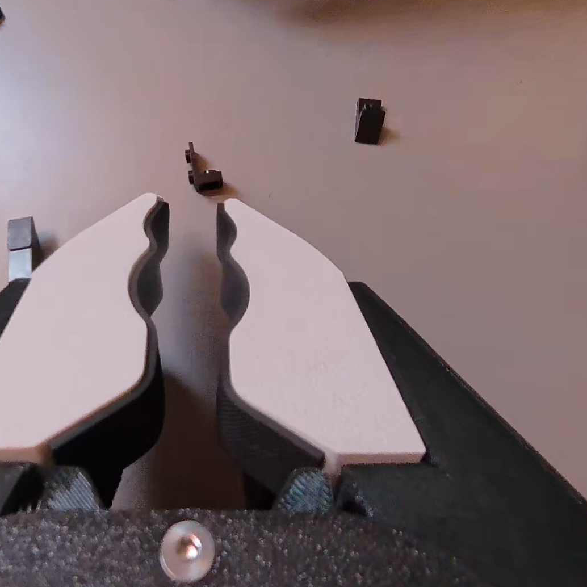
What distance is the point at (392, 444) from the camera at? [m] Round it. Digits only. 0.07
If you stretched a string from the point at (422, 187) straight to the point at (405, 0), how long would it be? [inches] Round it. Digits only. 3
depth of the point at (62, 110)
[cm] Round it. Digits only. 15
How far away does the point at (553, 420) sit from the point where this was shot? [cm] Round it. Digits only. 16
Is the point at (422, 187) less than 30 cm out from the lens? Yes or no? yes
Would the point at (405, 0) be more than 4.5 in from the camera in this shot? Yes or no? yes
